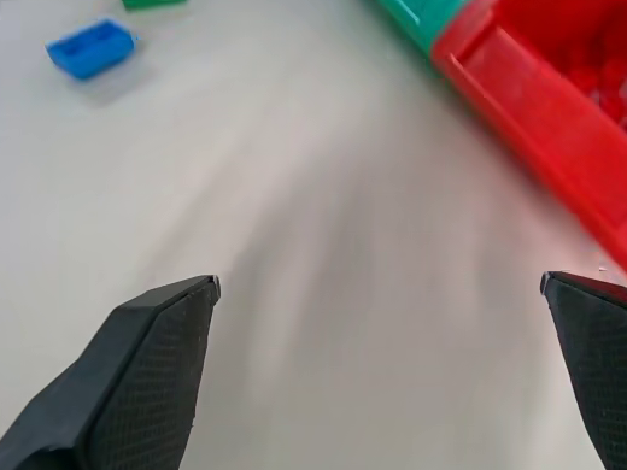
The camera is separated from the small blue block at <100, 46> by 21.0 cm.
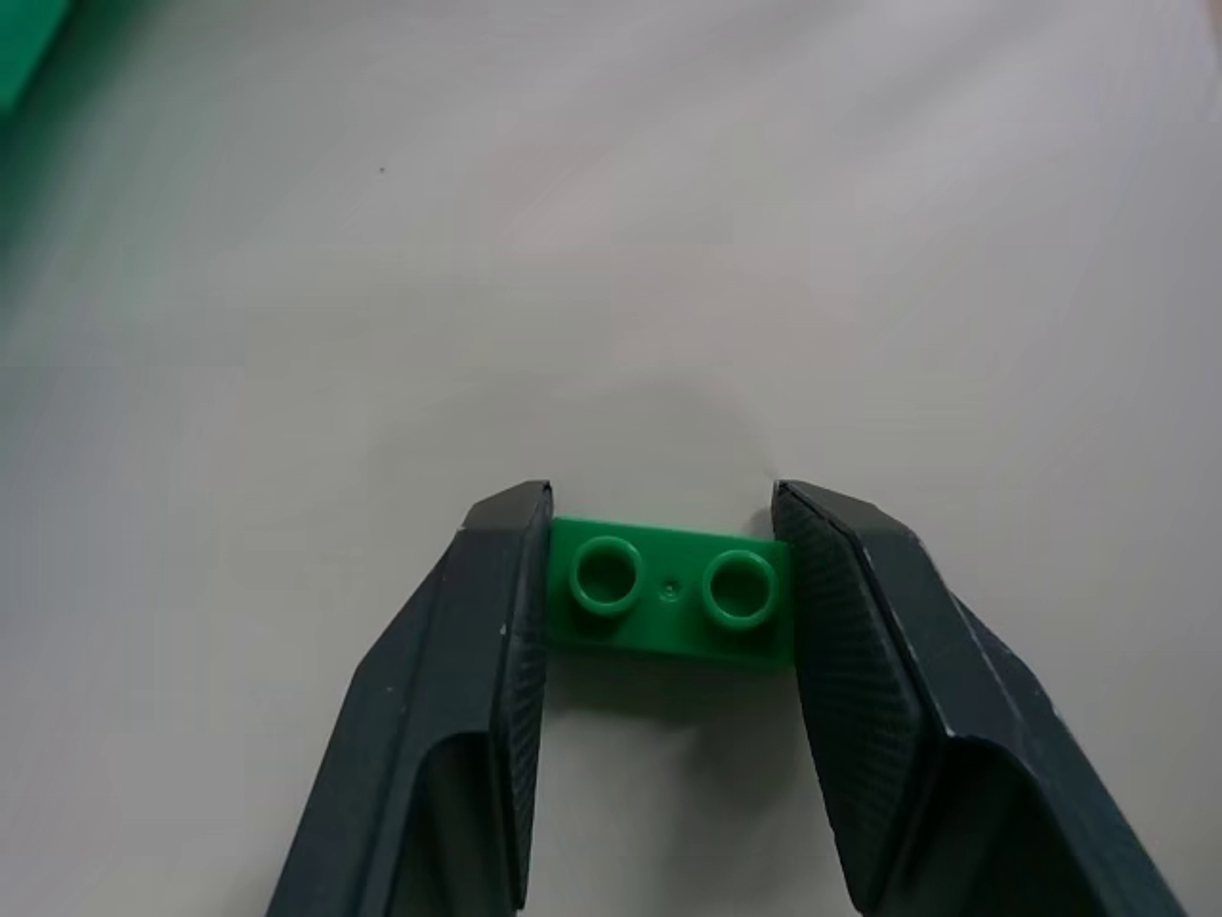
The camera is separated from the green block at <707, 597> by 9.0 cm.
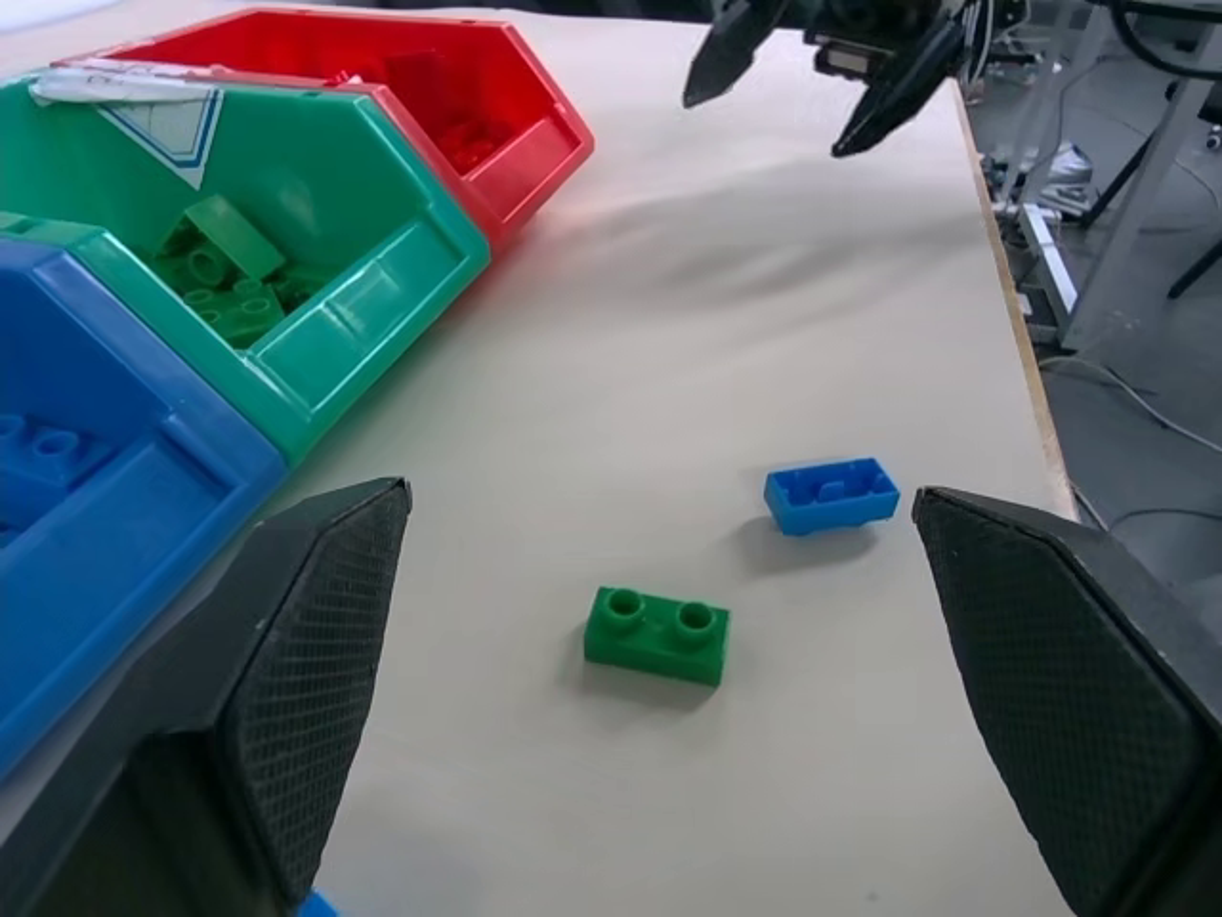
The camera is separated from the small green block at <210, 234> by 27.0 cm.
